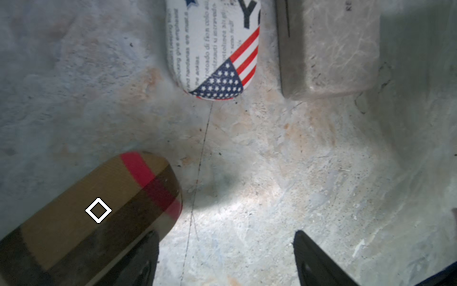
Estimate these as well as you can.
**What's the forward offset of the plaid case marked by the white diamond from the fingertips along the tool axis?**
7 mm.

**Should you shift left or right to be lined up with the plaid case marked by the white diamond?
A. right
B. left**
B

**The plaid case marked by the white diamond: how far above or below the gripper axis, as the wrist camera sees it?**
Up 13 mm.

